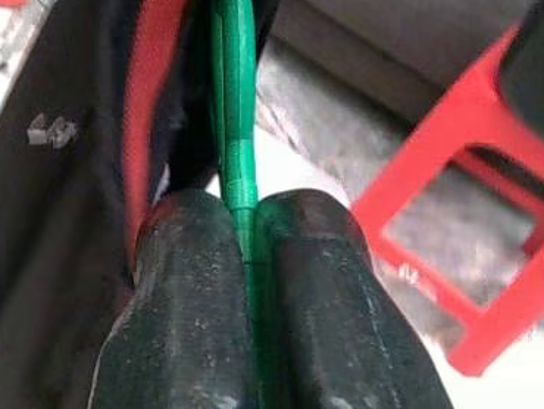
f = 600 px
### Where along the depth axis is the spot at pixel (278,250), counting from the camera?
A. 0.054 metres B. 0.076 metres
B

### distance from camera to the spot at pixel (297,144)?
A. 0.674 metres B. 1.207 metres C. 2.163 metres
B

### Note to self: check how much farther the spot at pixel (322,162) is from the camera than the spot at pixel (163,0).
A. 1.101 metres B. 2.377 metres
A

### Find the distance between the spot at pixel (191,197) and the camera.
A. 0.086 metres B. 0.026 metres C. 0.048 metres D. 0.155 metres
A

### Quick one: depth of the spot at pixel (340,330)?
A. 0.063 metres B. 0.089 metres
A

### Depth to the spot at pixel (268,212), please.
A. 0.089 metres B. 0.042 metres C. 0.186 metres D. 0.020 metres
A

